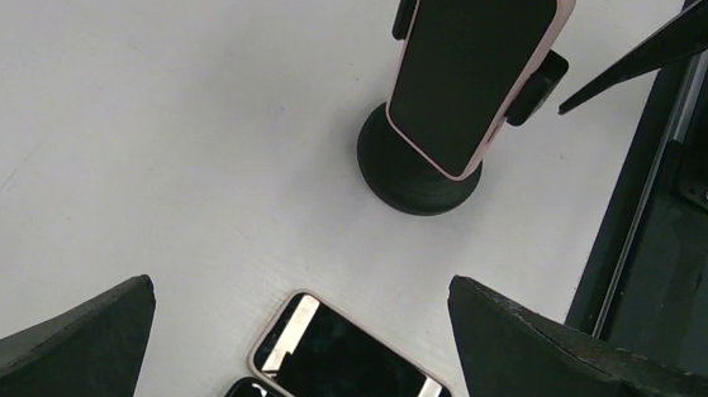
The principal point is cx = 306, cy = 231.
Operator: Determine where the phone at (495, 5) lies with respect to the gripper's fingertips, reporting x, y, z in inches with camera axes x right, y down, z forward.
Robot: (3.7, -5.0, 3.4)
